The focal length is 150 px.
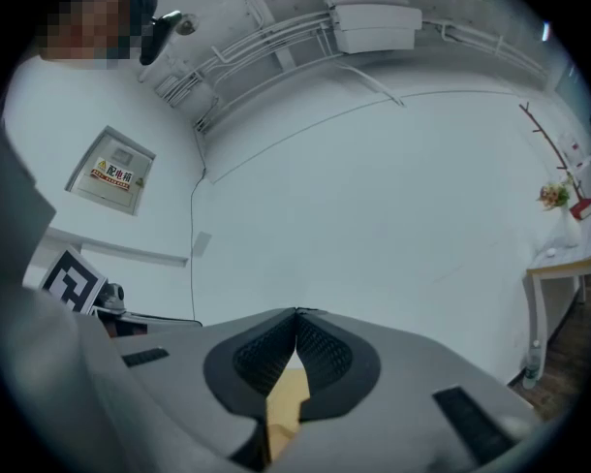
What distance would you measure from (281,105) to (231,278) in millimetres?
1463

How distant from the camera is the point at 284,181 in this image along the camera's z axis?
0.839 m

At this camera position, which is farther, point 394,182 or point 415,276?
point 394,182

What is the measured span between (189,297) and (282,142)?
124.6 cm

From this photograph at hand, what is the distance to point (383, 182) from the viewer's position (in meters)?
0.626

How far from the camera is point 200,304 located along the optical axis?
0.858 metres

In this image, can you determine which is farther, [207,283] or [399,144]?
[207,283]

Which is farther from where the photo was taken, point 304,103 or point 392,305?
point 304,103

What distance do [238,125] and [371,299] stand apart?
173.0 cm

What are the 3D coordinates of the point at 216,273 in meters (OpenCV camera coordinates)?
(-0.512, 0.243, 0.864)

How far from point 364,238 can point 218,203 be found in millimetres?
1017

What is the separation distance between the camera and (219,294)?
32.25 inches

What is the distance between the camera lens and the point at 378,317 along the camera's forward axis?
0.506 meters

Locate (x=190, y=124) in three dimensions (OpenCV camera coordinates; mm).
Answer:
(-1146, -1221, 1145)

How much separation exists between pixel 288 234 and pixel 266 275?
0.243 metres

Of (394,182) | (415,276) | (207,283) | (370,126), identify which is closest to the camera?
(415,276)

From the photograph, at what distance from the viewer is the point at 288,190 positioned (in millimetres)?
812

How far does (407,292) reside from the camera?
48.8 cm

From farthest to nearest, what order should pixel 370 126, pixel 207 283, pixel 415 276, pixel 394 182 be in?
pixel 207 283 > pixel 370 126 > pixel 394 182 > pixel 415 276

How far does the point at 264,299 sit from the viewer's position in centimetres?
70.6

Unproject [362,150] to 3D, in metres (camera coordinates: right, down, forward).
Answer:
(0.377, -0.479, 0.704)

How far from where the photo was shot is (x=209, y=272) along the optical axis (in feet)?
2.920

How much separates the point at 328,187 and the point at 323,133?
1.428 ft
